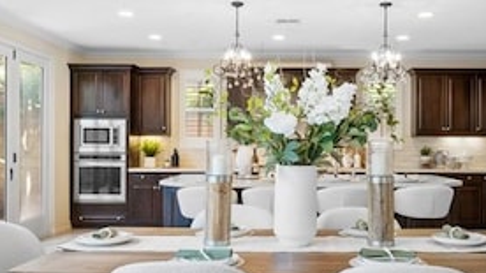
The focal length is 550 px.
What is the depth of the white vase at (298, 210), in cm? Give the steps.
Edges: (296, 165), (295, 246)
Actual size ≈ 36.0 cm
Size in pixels = sqrt((296 - 295)^2 + (246 - 165)^2) = 81 px
Distance from the camera = focal length * actual size / size in pixels = 550 * 36.0 / 81 = 244.4 cm
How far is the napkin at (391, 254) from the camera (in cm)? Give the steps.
Edges: (358, 254), (417, 255)
Actual size ≈ 23.8 cm
Size in pixels = sqrt((417 - 358)^2 + (255 - 254)^2) = 59 px
Distance from the camera = focal length * actual size / size in pixels = 550 * 23.8 / 59 = 221.9 cm
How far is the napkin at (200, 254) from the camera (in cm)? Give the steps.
Edges: (175, 254), (233, 254)
Actual size ≈ 22.7 cm
Size in pixels = 233 - 175 = 58 px
Distance from the camera = focal length * actual size / size in pixels = 550 * 22.7 / 58 = 215.3 cm
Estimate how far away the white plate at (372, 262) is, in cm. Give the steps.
Edges: (349, 262), (421, 259)
Actual size ≈ 27.9 cm
Size in pixels = sqrt((421 - 349)^2 + (262 - 259)^2) = 72 px
Distance from the camera = focal length * actual size / size in pixels = 550 * 27.9 / 72 = 213.1 cm
